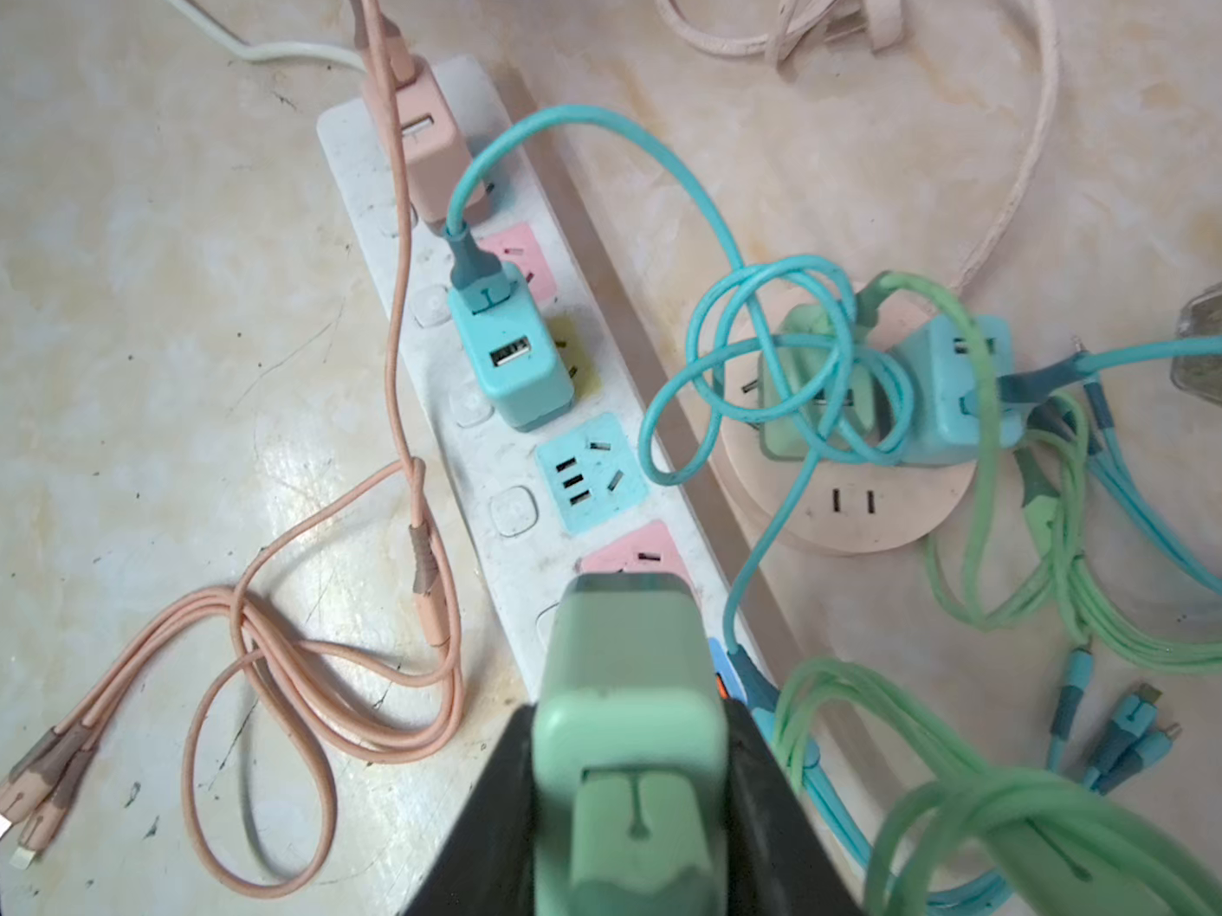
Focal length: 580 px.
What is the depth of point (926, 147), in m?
0.284
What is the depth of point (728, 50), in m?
0.291
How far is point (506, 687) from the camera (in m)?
0.227
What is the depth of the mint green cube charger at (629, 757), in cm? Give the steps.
True size ~ 2.5 cm
Endpoints: (533, 757), (727, 757)
Apparent size = 727 - 533 = 194 px
Distance from the camera = focal length * true size / apparent size = 580 * 2.5 / 194 = 7.5 cm
